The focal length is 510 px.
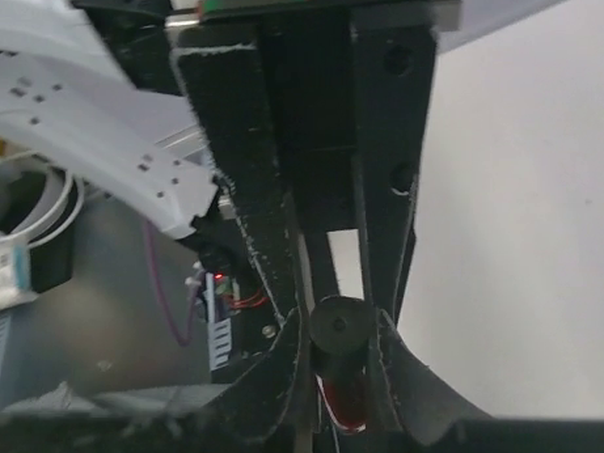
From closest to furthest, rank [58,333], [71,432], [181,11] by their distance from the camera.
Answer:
[71,432]
[181,11]
[58,333]

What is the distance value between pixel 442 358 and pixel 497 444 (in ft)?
1.529

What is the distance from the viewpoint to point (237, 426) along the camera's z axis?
7.0 centimetres

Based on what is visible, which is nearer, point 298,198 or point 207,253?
point 298,198

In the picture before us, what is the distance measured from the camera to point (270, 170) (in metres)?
0.148

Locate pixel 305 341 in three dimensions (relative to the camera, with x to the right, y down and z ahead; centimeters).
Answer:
(0.1, 2.6, 11.5)

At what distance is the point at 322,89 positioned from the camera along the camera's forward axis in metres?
0.151

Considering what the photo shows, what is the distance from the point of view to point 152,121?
82.0 cm

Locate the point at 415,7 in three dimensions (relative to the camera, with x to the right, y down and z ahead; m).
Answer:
(0.029, -0.054, 0.129)

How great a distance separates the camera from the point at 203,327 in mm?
613

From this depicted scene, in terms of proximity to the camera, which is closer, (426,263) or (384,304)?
(384,304)

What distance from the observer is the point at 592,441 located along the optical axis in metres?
0.031

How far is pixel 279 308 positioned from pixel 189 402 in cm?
38.0

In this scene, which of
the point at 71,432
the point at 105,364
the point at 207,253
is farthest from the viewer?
the point at 105,364

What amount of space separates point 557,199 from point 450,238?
115mm

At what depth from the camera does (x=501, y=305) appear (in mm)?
470

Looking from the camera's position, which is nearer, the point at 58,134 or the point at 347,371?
the point at 347,371

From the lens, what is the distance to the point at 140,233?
2.448ft

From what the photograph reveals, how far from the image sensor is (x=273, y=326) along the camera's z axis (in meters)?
0.560

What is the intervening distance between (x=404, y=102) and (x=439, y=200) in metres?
0.445

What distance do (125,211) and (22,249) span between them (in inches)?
5.69

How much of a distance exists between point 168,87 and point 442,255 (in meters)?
0.354

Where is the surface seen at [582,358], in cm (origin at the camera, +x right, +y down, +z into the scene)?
(24.2, 11.4, 41.4)
